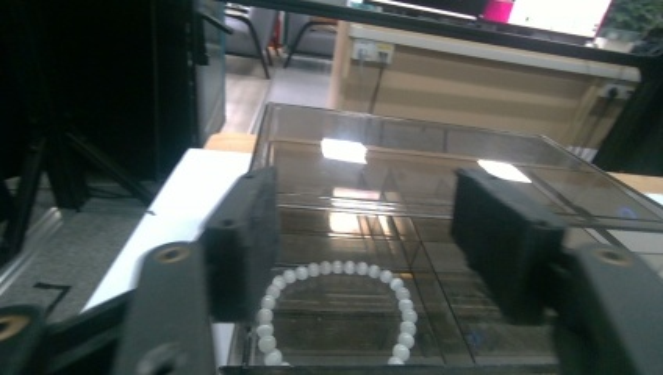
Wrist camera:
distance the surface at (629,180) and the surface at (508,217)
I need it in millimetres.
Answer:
622
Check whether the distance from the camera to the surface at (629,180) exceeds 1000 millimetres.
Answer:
No
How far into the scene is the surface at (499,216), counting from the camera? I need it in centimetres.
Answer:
8.8
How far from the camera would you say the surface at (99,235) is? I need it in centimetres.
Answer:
122.4
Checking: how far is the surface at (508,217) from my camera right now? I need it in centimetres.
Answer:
8.4
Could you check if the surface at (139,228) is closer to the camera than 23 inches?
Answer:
Yes
